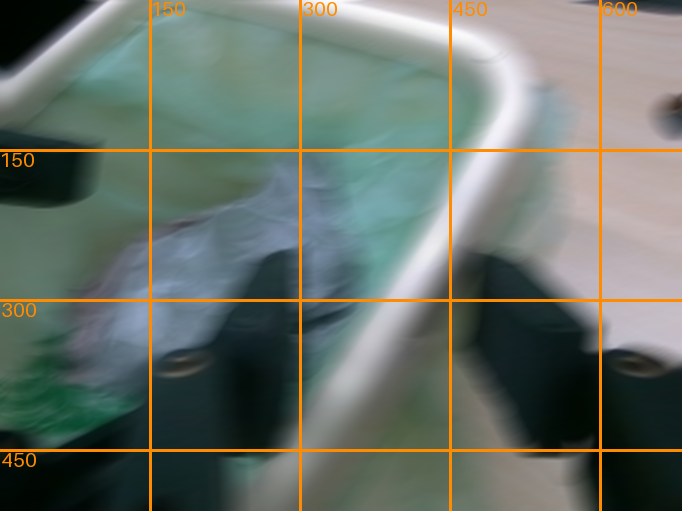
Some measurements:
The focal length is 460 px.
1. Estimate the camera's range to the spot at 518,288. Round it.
8 cm
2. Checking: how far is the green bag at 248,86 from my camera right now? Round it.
17 cm
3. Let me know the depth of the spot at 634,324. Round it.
21 cm
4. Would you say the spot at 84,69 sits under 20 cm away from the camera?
Yes
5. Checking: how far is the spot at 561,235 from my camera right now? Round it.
24 cm
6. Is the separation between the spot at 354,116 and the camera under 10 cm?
No
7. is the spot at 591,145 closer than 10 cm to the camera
No
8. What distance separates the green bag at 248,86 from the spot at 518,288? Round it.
13 cm
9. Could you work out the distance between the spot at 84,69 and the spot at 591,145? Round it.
25 cm
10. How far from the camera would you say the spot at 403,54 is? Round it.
12 cm
